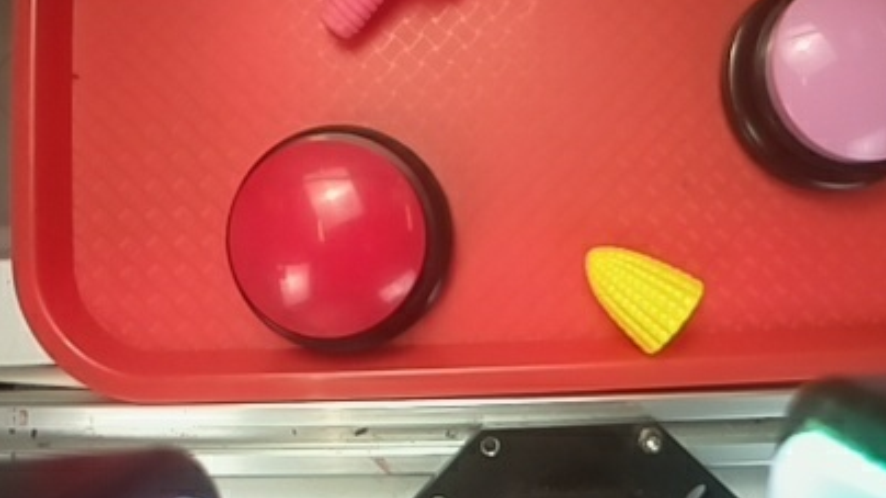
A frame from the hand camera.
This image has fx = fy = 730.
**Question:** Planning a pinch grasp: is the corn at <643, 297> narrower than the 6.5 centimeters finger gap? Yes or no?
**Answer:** Yes

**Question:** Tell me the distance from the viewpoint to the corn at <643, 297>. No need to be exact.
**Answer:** 27 centimeters

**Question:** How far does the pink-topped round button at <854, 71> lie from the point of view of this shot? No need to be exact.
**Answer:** 27 centimeters

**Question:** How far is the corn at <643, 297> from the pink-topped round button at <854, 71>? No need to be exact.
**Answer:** 12 centimeters

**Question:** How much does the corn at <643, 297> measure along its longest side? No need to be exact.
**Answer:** 4 centimeters

